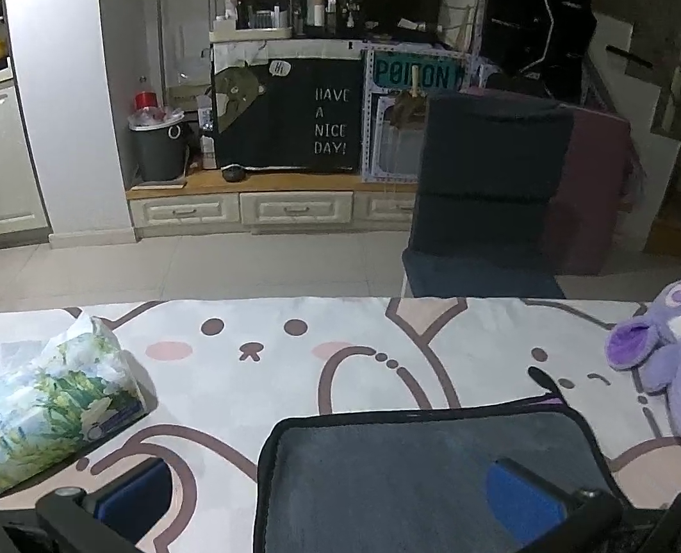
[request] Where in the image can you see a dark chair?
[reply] (491, 204)
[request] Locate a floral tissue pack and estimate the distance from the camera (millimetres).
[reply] (43, 403), 311 mm
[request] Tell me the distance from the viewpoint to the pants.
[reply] No pants in view, so I can't say.
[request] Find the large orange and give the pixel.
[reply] This photo doesn't show any large orange.
